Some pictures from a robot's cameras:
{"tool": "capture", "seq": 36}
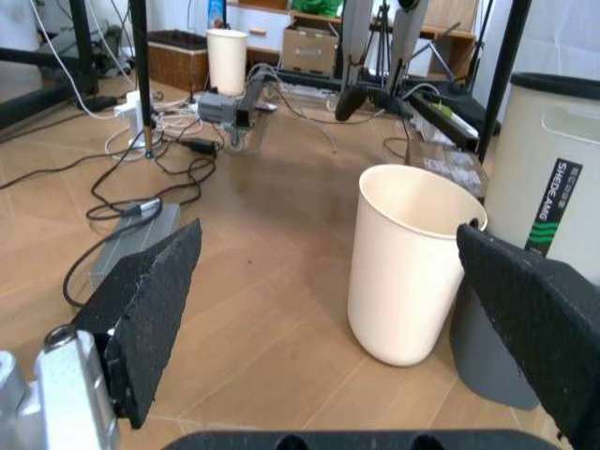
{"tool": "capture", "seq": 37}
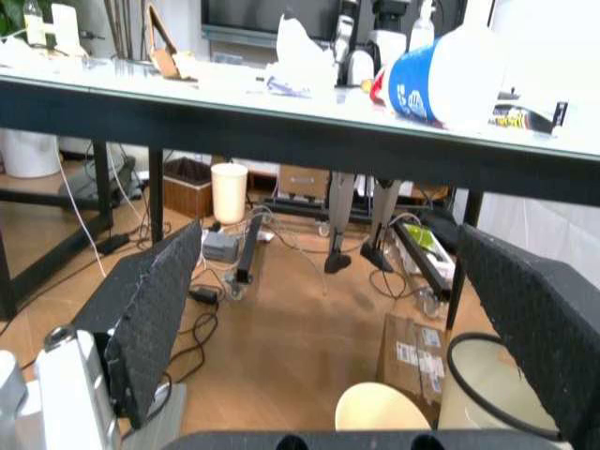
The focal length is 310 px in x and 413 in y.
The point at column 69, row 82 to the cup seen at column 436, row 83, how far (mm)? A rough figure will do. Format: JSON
{"answer_mm": 389}
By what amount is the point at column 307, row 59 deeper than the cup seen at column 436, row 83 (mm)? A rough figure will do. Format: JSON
{"answer_mm": 142}
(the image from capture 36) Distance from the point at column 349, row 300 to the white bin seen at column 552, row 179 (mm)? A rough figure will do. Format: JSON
{"answer_mm": 369}
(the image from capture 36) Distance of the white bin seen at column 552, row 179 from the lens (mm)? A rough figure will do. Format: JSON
{"answer_mm": 418}
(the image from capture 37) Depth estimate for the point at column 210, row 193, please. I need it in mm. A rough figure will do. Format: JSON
{"answer_mm": 2138}
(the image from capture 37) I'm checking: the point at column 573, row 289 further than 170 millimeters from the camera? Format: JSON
{"answer": false}
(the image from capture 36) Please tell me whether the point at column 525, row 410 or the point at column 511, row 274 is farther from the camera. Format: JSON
{"answer": "point at column 525, row 410"}
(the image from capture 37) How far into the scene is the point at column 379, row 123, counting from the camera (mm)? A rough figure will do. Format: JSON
{"answer_mm": 315}
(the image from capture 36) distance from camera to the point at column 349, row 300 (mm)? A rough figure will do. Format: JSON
{"answer_mm": 637}
